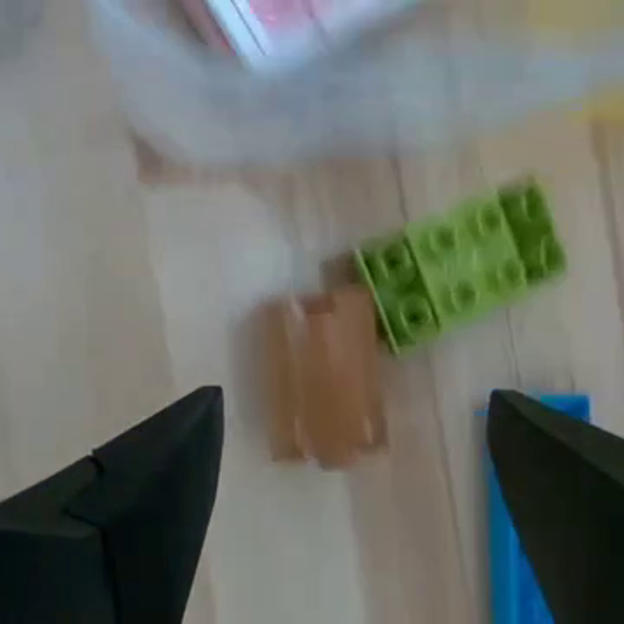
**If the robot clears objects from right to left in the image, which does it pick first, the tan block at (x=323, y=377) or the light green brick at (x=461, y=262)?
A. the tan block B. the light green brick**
B. the light green brick

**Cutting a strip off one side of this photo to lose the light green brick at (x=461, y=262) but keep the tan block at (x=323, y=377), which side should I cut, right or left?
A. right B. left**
A. right

